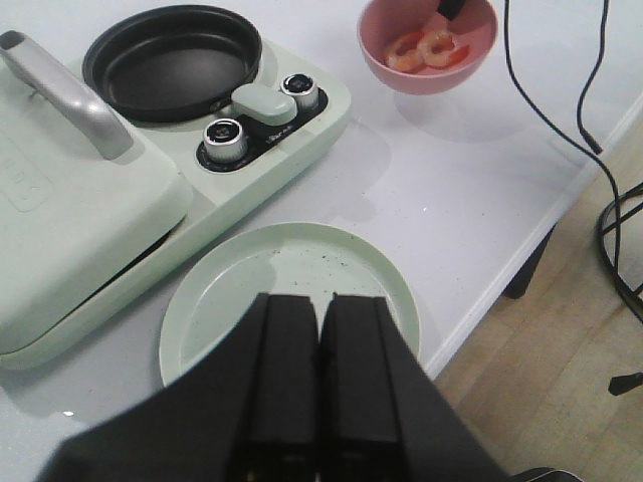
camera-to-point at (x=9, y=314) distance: 0.289 meters.
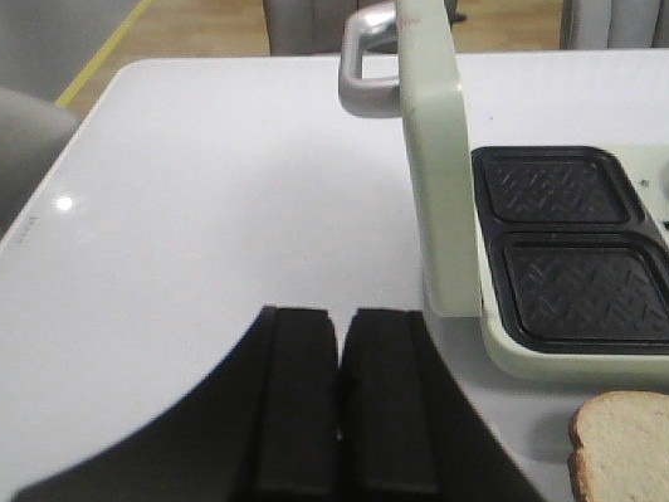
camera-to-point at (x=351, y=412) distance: 0.089 meters.
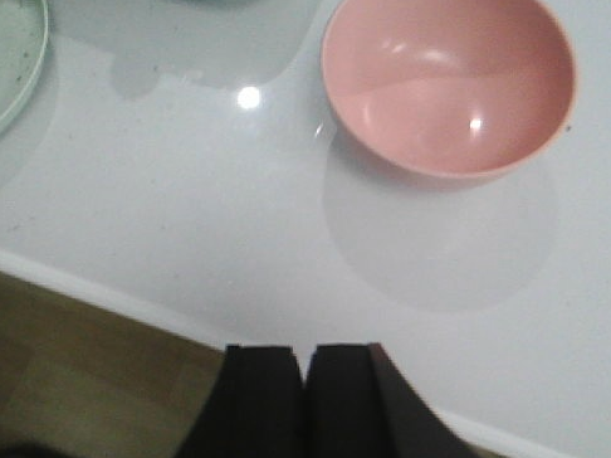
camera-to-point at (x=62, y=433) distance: 1.054 meters.
